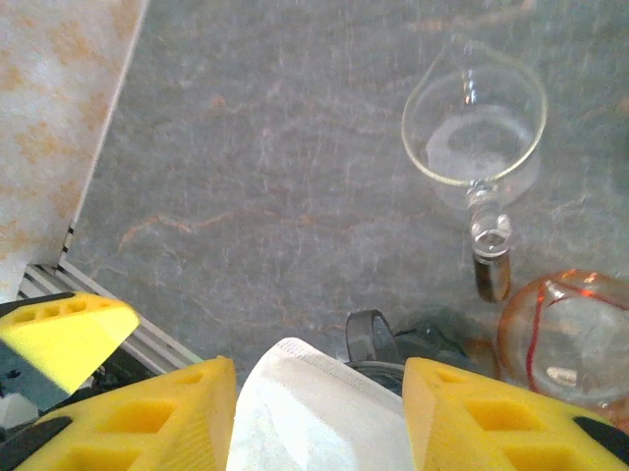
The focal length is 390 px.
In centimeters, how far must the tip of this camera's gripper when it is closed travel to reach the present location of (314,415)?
5.3

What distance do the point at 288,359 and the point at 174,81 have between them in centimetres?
42.8

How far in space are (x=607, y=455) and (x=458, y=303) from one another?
270 mm

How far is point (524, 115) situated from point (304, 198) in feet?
0.663

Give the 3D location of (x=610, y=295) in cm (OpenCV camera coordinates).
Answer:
(20.7, 4.5, 26.9)

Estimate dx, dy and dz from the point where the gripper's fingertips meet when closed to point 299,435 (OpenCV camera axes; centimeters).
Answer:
(-0.7, 3.7, 4.2)

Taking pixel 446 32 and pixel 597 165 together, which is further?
pixel 446 32

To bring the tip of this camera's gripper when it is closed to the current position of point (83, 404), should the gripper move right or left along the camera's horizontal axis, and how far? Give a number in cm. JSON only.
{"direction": "left", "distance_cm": 4.3}

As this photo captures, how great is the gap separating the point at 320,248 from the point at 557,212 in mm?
198

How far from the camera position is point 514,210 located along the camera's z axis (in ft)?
0.981

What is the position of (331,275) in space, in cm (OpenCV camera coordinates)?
(1.2, 4.0, 36.1)

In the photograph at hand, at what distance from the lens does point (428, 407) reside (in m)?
0.075

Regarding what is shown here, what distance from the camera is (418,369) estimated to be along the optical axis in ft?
0.270

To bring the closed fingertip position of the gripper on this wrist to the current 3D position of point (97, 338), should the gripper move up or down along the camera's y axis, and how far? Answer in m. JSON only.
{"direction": "down", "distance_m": 0.023}

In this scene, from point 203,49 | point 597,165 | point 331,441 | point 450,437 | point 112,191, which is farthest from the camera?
point 112,191

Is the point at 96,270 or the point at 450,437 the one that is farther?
the point at 96,270

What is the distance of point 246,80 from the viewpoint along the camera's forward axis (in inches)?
16.52

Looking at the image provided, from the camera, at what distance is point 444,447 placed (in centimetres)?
6.6

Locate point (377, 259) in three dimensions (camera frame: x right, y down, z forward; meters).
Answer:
(0.053, 0.024, 0.343)

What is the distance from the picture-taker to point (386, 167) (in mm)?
345

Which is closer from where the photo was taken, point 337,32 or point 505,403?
point 505,403

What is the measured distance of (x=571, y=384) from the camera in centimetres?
27.6

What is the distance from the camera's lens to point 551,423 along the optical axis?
6.2 centimetres

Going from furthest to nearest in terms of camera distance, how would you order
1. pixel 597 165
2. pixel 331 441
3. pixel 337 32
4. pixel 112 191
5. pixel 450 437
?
pixel 112 191 > pixel 337 32 > pixel 597 165 > pixel 331 441 > pixel 450 437

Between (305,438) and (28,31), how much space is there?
580 mm

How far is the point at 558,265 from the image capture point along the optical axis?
0.931ft

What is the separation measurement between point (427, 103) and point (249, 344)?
11.38 inches
